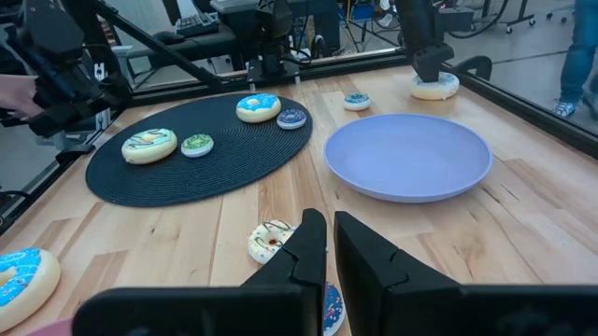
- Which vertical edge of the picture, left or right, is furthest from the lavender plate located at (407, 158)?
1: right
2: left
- 2
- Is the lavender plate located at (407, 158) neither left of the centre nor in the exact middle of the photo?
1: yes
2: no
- 1
